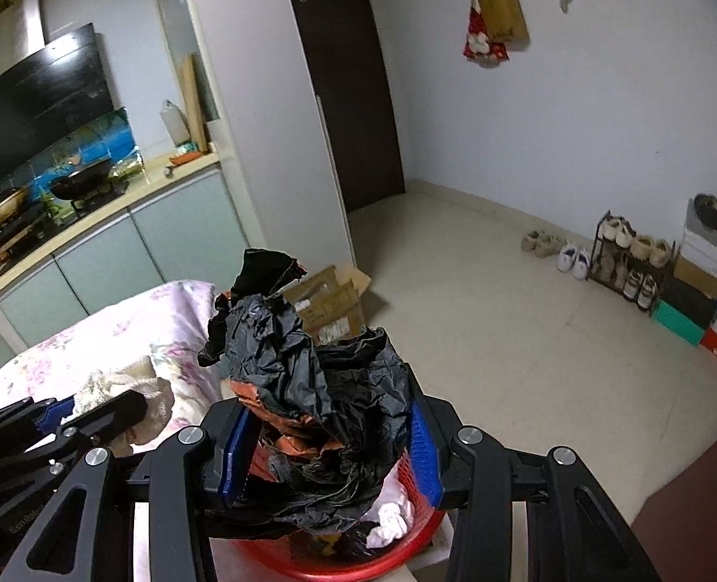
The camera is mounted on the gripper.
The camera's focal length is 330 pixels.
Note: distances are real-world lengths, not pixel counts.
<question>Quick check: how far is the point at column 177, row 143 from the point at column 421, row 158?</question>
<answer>Approximately 1.59 m</answer>
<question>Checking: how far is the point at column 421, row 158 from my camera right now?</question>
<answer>Approximately 2.16 m</answer>
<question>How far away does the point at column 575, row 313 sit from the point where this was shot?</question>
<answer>Approximately 1.16 m</answer>
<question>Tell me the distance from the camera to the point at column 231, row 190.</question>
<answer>Approximately 1.13 m</answer>
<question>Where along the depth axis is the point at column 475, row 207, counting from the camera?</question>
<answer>Approximately 1.98 m</answer>
